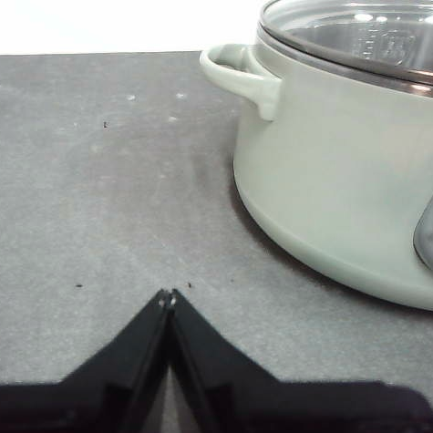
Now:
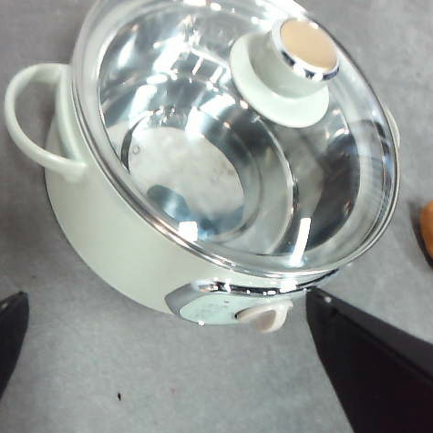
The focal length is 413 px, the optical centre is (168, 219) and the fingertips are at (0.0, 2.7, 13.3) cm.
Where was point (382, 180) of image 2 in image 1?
out of view
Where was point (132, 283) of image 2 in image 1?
[354, 236]
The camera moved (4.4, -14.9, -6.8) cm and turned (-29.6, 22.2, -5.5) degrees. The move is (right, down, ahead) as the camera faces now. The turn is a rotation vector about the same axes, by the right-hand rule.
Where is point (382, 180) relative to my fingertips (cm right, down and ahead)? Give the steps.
Same point in image 1: out of view, so can't triangulate
Depth ≈ 29.9 cm
Right of the camera = (x - centre x) * depth / focal length = (382 - 168) * 29.9 / 413 = 15.5 cm
Down from the camera = (y - centre y) * depth / focal length = (180 - 219) * 29.9 / 413 = -2.8 cm
Offset = (right, down, depth) - fingertips = (15.5, -2.8, 29.9) - (0.0, 2.7, 13.3) = (15.5, -5.5, 16.6) cm
Between the fingers? no
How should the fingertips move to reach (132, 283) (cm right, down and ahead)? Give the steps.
Same point in image 1: (354, 236)
Lens distortion: small
With the camera's turn undone = (354, 236) rotated by (29.6, -22.2, 5.5) degrees = (198, 25)
Parallax in y = 25 - 283 = -258 px
Pixels from centre = 25 - 219 = -194 px
Depth = (focal length * move down - pixels from centre * move ahead) / parallax = (413 * (-14.9) - (-194) * (-6.8)) / (-258) = (-6153.7 - 1319.2) / (-258) = -7472.9 / (-258) = 29.0 cm
Right of the camera = (x - centre x) * depth / focal length = (132 - 168) * 29.0 / 413 = -2.5 cm
Down from the camera = (y - centre y) * depth / focal length = (283 - 219) * 29.0 / 413 = 4.5 cm
Offset = (right, down, depth) - fingertips = (-2.5, 4.5, 29.0) - (0.0, 2.7, 13.3) = (-2.5, 1.8, 15.7) cm
Between the fingers? no
